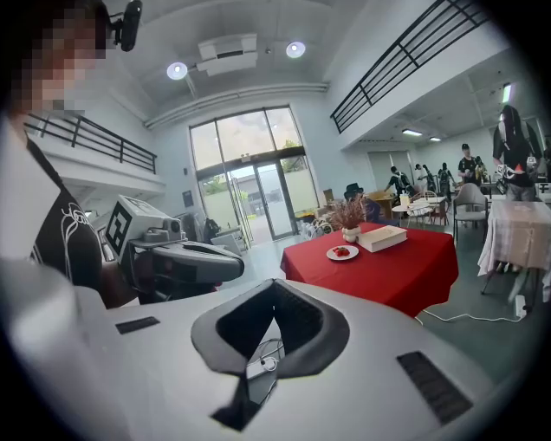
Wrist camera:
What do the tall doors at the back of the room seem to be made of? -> They seem to be made mostly of glass, set in metal frames.
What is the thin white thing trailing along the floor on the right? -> A power cable
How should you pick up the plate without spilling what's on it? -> Grip it gently by the rim and keep it level as you lift, so the red items on it don't slide off.
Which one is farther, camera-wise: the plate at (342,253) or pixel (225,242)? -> Pixel (225,242).
